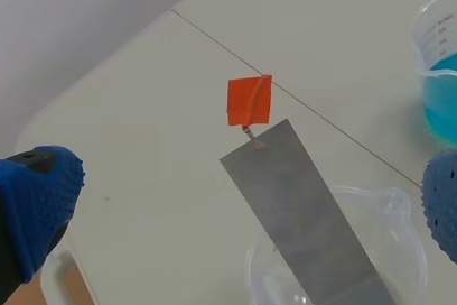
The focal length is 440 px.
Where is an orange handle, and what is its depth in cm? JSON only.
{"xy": [250, 101], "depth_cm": 21.1}
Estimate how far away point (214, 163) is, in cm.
40.8
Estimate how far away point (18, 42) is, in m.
0.633
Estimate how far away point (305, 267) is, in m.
0.265
